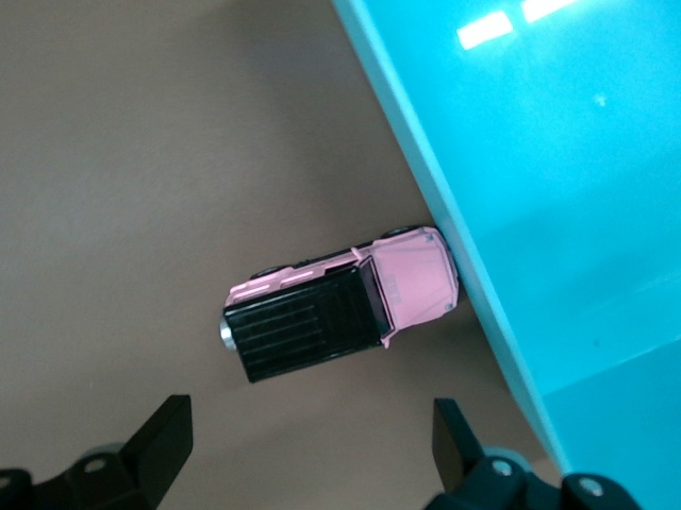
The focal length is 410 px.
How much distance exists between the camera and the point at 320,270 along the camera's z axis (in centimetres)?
18.9

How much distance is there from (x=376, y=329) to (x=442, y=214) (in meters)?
0.06

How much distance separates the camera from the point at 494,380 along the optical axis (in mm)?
213

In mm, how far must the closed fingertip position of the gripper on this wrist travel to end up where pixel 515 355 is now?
80

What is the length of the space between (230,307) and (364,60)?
0.12m

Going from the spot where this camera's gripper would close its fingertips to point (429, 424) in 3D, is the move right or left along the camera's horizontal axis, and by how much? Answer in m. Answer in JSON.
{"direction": "right", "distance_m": 0.056}

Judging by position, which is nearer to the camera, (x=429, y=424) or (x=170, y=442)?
(x=170, y=442)

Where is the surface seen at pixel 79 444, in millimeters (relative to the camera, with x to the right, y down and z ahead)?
(-140, 100, 217)

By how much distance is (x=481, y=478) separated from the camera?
0.10 m

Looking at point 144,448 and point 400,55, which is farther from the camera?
point 400,55

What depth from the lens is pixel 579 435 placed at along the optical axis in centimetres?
19.7

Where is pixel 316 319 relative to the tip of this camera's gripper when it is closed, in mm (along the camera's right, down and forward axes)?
(-1, -32, 21)

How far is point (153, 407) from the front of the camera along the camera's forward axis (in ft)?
0.70

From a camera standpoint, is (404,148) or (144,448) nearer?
(144,448)

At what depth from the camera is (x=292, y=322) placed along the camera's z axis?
18.5 centimetres

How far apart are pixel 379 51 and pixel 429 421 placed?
0.18 meters

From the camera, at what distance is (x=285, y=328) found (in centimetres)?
18.5

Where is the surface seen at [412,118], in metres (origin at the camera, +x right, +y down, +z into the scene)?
(0.020, -0.040, 0.119)

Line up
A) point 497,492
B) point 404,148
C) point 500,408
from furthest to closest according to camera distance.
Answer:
point 500,408
point 404,148
point 497,492

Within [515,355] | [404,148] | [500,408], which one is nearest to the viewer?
[515,355]

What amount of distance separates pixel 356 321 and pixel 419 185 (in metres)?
0.07

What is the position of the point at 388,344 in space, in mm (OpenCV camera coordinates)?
(23, 45, 211)

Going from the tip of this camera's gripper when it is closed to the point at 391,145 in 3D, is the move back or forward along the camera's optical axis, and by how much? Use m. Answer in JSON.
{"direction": "forward", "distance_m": 0.033}

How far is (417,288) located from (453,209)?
7.9 cm

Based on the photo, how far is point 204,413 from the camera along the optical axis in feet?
0.70

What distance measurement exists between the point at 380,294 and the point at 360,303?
14mm

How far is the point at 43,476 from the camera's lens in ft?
0.72
